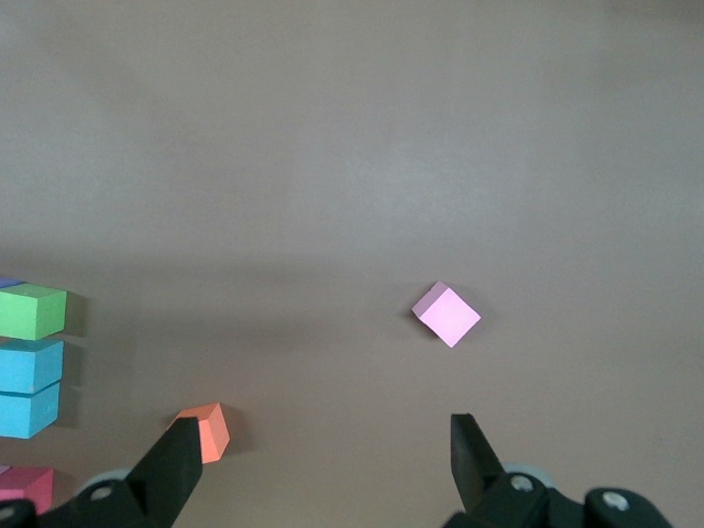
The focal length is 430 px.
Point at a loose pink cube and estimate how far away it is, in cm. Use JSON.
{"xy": [446, 312], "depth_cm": 57.4}
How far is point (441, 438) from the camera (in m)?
0.658
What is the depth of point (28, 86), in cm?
58.7
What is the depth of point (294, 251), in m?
0.620
